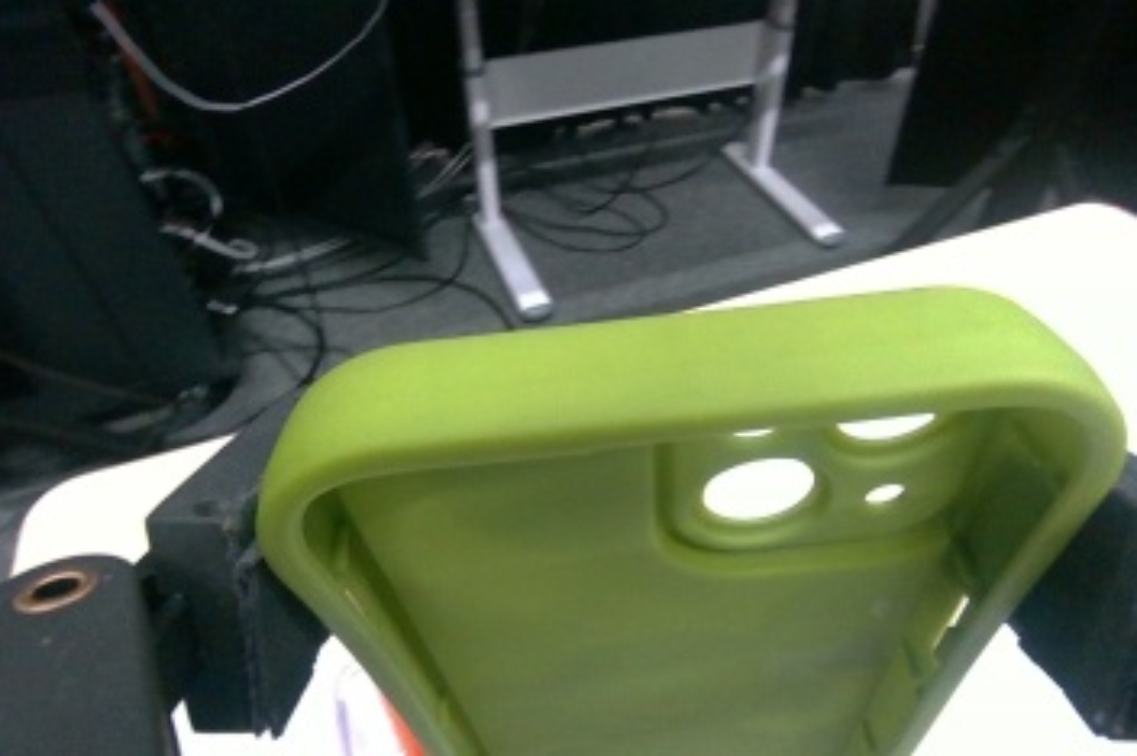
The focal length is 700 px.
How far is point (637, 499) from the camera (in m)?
0.073
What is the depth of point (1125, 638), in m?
0.069
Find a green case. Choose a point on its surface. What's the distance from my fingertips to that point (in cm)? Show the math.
Where the fingertips would meet: at (650, 415), depth ≈ 11.4 cm
Green case: at (537, 534), depth ≈ 7.6 cm
Ahead = object depth - fingertip depth = 7.6 - 11.4 = -3.8 cm
Right of the fingertips ≈ -1.5 cm
Down from the fingertips ≈ 1.1 cm
Straight-line distance = sqrt(ahead^2 + right^2 + down^2) = sqrt((-3.8)^2 + (-1.5)^2 + 1.1^2) = 4.2 cm
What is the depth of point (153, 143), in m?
1.382
